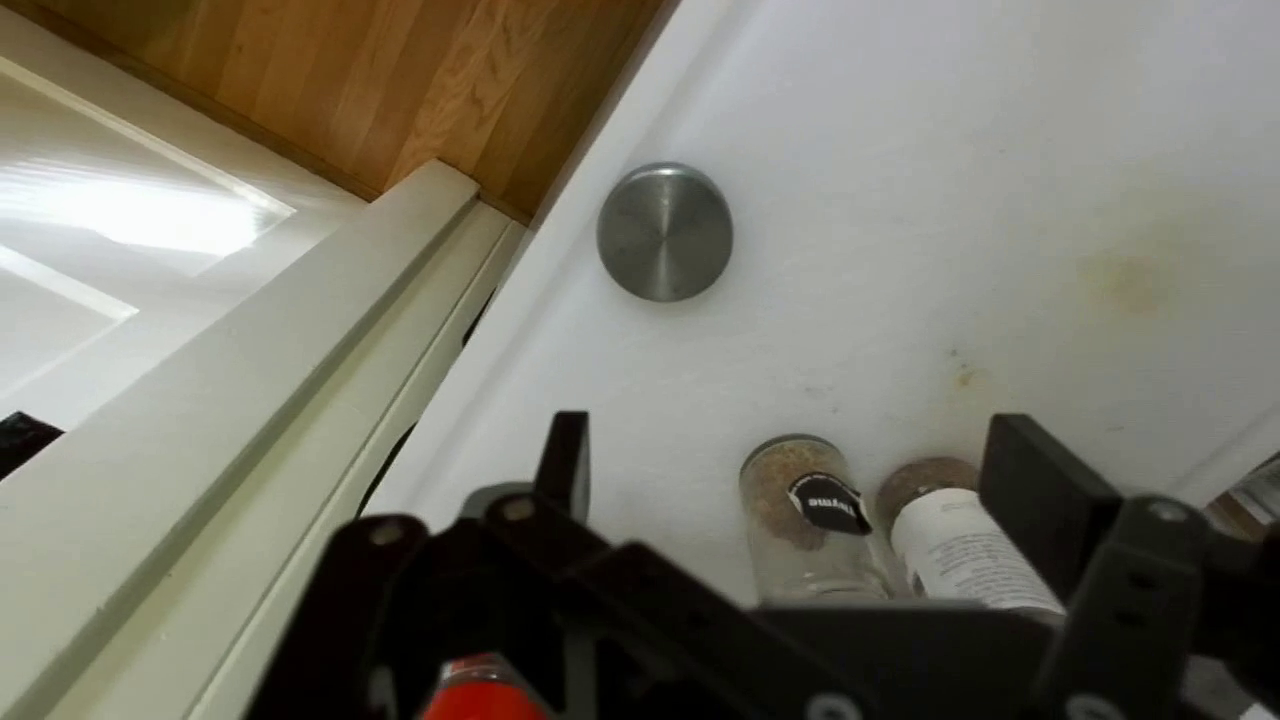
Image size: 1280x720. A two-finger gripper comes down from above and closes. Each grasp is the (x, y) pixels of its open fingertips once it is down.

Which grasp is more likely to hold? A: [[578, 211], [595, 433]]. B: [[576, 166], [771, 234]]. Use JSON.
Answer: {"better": "B", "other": "slips"}

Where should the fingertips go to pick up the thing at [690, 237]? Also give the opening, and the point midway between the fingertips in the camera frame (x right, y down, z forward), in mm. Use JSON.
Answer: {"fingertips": [[567, 229], [763, 227]], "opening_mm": 65, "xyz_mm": [7, -44, 242]}

